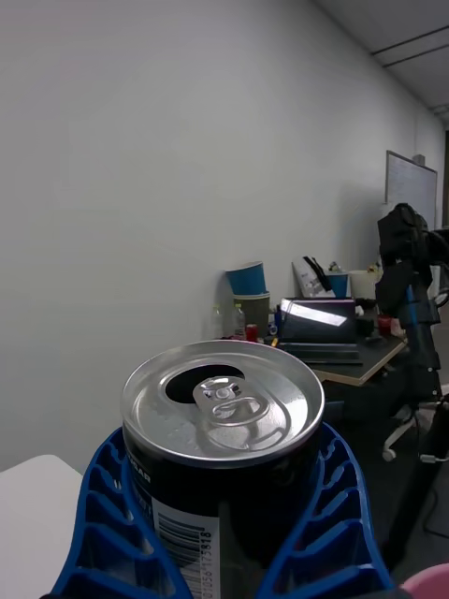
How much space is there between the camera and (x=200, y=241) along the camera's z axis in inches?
70.48

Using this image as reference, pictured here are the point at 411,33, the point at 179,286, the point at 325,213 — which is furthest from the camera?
the point at 411,33

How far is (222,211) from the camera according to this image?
189.3 centimetres

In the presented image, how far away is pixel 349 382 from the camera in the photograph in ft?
4.513

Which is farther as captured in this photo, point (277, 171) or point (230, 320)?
point (277, 171)

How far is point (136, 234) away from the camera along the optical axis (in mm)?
1510

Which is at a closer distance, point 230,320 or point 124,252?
point 124,252

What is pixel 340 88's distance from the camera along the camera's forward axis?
279.9 cm

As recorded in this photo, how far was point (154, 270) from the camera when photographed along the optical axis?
1.593 metres

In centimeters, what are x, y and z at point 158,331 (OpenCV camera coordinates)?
(-27.5, 13.1, 163.4)

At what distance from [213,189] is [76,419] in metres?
1.215

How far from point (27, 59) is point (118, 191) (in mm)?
490

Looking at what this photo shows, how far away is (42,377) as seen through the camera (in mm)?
1262

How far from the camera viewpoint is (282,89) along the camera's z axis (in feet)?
7.308

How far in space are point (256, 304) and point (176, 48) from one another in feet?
4.022

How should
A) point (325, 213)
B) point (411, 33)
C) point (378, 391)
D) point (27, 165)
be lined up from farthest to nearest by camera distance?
point (411, 33) → point (325, 213) → point (27, 165) → point (378, 391)

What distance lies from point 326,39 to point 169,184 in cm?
194.2

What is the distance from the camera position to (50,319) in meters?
1.270

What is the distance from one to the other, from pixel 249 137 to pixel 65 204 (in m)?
1.166

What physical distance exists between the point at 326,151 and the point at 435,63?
2068 mm

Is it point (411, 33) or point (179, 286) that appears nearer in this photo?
point (179, 286)

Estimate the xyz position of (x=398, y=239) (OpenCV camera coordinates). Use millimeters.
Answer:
(242, -86, 499)

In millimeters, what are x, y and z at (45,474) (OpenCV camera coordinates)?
(-340, 333, 704)
